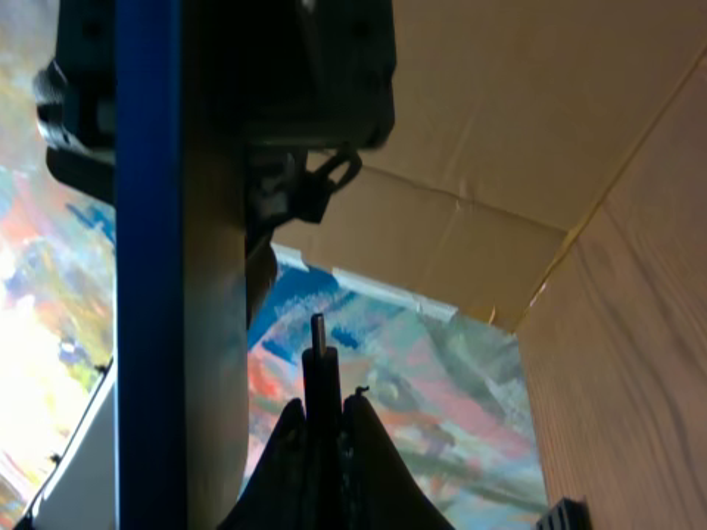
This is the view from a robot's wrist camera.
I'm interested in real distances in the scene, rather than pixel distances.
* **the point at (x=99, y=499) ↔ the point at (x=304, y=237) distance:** 61 centimetres
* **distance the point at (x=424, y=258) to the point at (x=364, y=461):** 77 centimetres
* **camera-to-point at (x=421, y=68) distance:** 66 centimetres
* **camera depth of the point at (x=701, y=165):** 53 centimetres
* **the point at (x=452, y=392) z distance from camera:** 100 centimetres
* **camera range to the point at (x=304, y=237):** 85 centimetres
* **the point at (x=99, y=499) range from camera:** 28 centimetres
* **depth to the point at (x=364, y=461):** 7 centimetres
